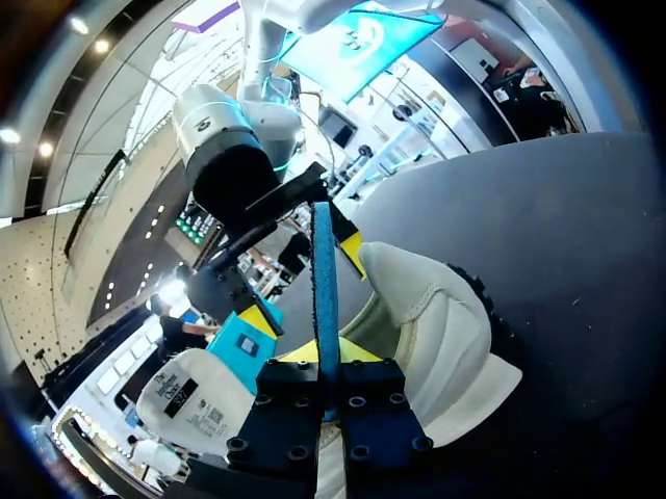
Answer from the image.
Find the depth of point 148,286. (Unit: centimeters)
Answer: 531.2 centimeters
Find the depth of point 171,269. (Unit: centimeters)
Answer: 555.5 centimeters
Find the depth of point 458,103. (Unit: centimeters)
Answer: 121.4 centimeters
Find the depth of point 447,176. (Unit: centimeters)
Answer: 38.3 centimeters
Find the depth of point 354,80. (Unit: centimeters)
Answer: 100.2 centimeters
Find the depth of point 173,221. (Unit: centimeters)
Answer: 529.2 centimeters
